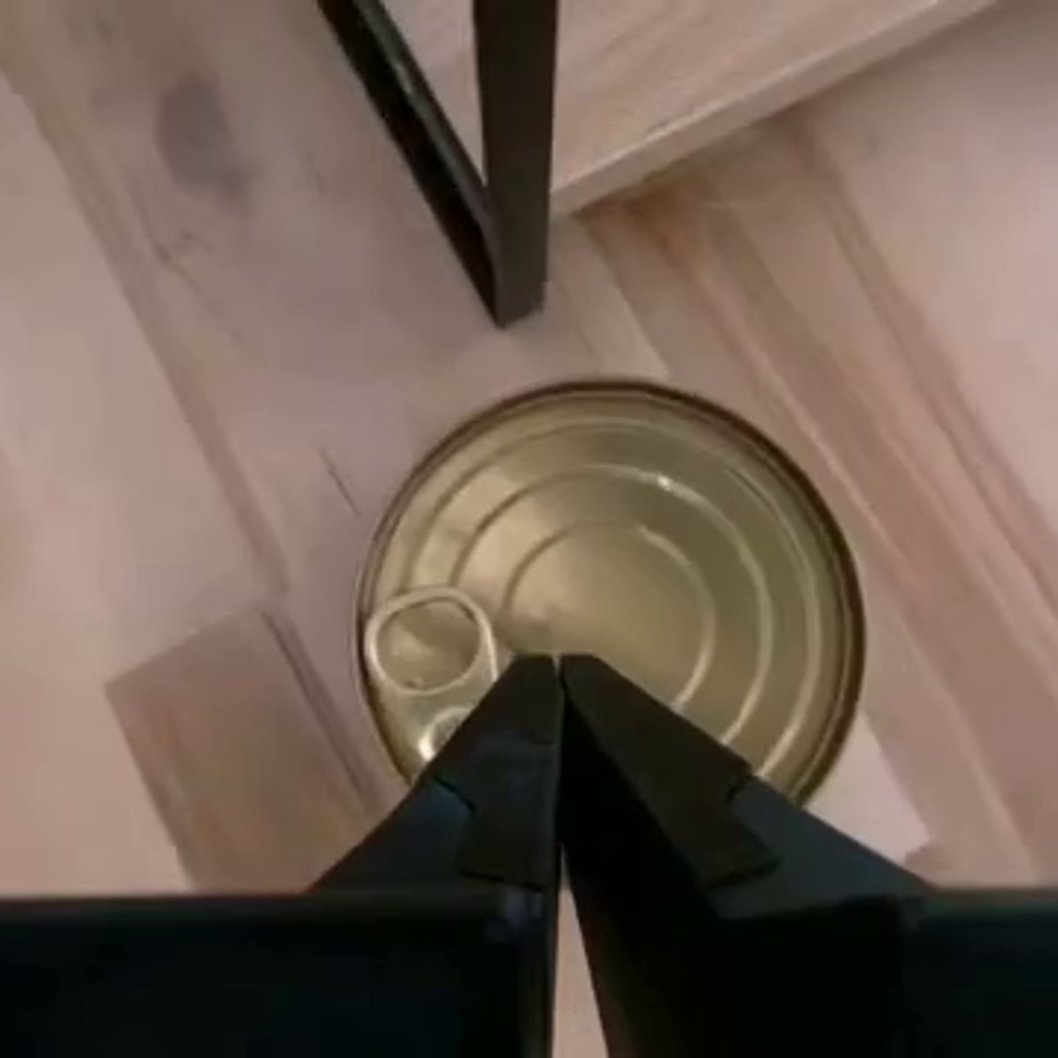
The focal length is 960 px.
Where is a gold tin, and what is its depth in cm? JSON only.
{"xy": [606, 509], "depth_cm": 16.6}
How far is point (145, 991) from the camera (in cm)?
3.7
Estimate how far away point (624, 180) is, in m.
0.17
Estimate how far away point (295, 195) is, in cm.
21.0
